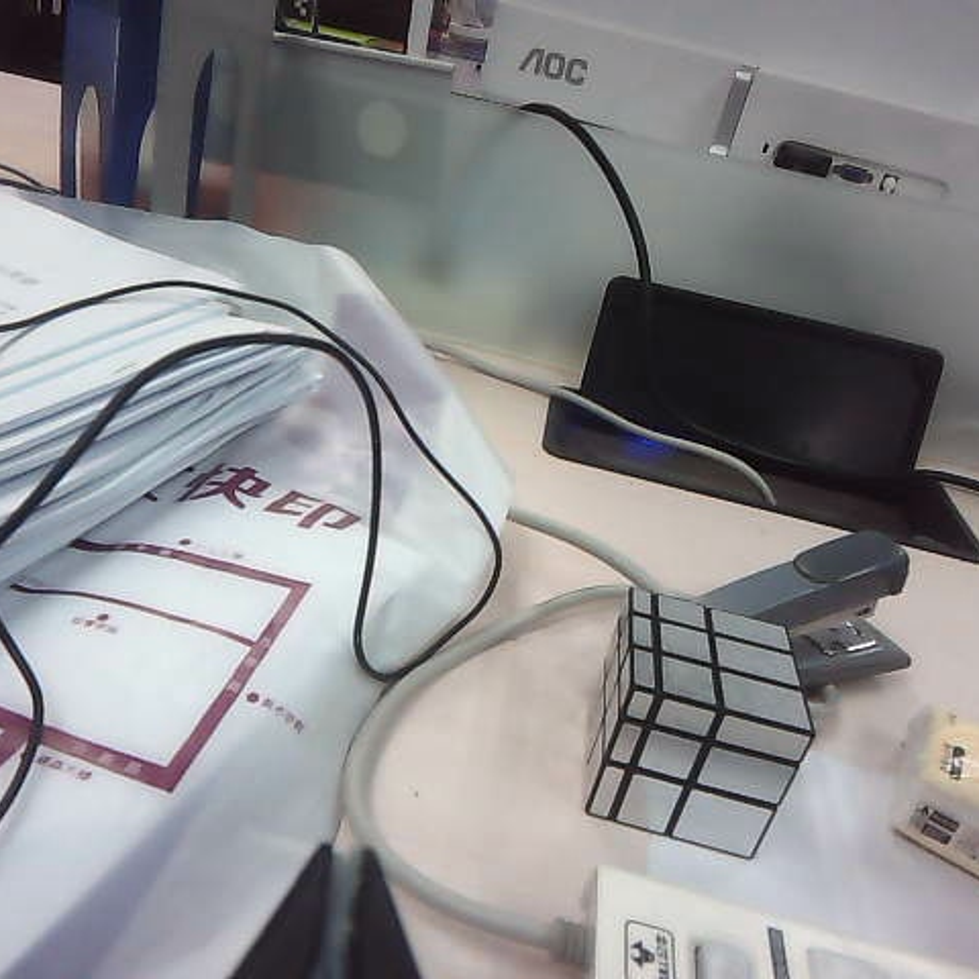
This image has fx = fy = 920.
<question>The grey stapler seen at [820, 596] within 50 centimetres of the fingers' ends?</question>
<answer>Yes.</answer>
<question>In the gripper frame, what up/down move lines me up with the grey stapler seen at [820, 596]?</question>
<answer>Down by 13.8 centimetres.</answer>
